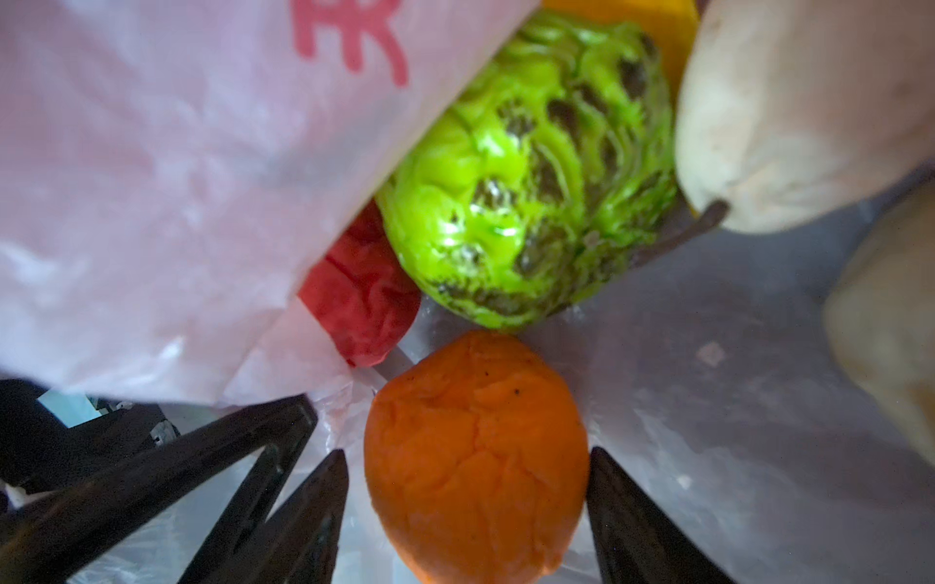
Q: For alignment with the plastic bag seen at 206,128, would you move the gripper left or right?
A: left
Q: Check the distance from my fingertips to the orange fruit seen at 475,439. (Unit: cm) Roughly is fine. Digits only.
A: 2
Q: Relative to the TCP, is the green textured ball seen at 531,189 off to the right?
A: yes
